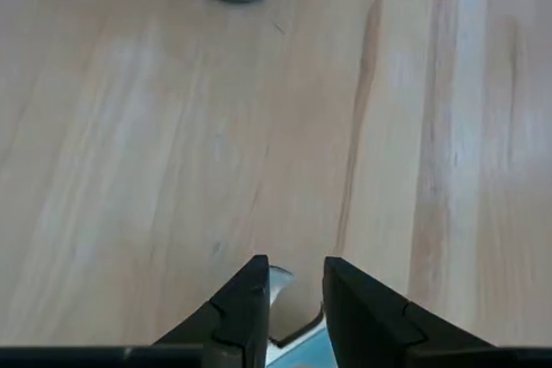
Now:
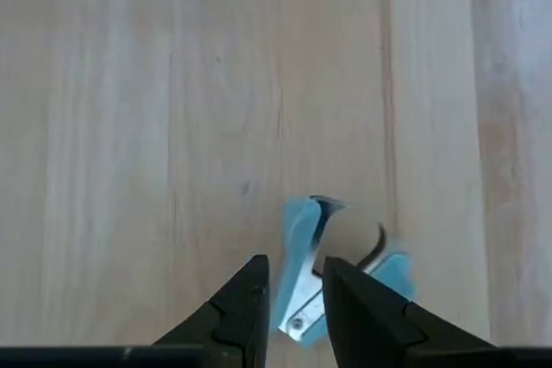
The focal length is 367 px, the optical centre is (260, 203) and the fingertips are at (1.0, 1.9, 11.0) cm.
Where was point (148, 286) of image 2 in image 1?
[111, 319]
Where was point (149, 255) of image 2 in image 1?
[119, 291]
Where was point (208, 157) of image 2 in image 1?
[190, 214]
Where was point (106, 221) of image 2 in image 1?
[88, 255]
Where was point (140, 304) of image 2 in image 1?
[100, 334]
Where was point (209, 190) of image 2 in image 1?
[185, 242]
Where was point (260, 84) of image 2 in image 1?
[247, 163]
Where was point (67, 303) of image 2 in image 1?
[31, 324]
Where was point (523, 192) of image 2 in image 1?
[439, 294]
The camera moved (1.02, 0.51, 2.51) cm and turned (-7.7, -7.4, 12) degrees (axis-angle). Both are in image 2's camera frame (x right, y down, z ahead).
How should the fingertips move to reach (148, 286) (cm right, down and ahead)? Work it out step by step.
Match in image 1: (111, 319)
Lens distortion: small
Without the rotation = (111, 319) rotated by (7.7, 7.4, -12) degrees = (188, 285)
Shift in x = 188 - 148 = 40 px
Pixels from centre = 188 - 260 = -72 px
Depth = (focal length · move right - pixels from centre · move ahead) / shift = (367 · 1.02 - (-72) · 2.51) / 40 = (374.34 - (-180.72)) / 40 = 555.06 / 40 = 13.9 cm
Right of the camera = (x - centre x) · depth / focal length = (148 - 260) · 13.9 / 367 = -4.2 cm
Down from the camera = (y - centre y) · depth / focal length = (286 - 203) · 13.9 / 367 = 3.1 cm
Offset = (right, down, depth) - fingertips = (-4.2, 3.1, 13.9) - (1.0, 1.9, 11.0) = (-5.2, 1.2, 2.9) cm
Between the fingers? no
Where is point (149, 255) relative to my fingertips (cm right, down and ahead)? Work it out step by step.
Match in image 1: (119, 291)
Lens distortion: small
Without the rotation = (119, 291) rotated by (7.7, 7.4, -12) degrees = (189, 259)
Shift in x = 189 - 149 = 40 px
Pixels from centre = 189 - 260 = -71 px
Depth = (focal length · move right - pixels from centre · move ahead) / shift = (367 · 1.02 - (-71) · 2.51) / 40 = (374.34 - (-178.21)) / 40 = 552.55 / 40 = 13.8 cm
Right of the camera = (x - centre x) · depth / focal length = (149 - 260) · 13.8 / 367 = -4.2 cm
Down from the camera = (y - centre y) · depth / focal length = (255 - 203) · 13.8 / 367 = 2.0 cm
Offset = (right, down, depth) - fingertips = (-4.2, 2.0, 13.8) - (1.0, 1.9, 11.0) = (-5.2, 0.1, 2.8) cm
Between the fingers? no
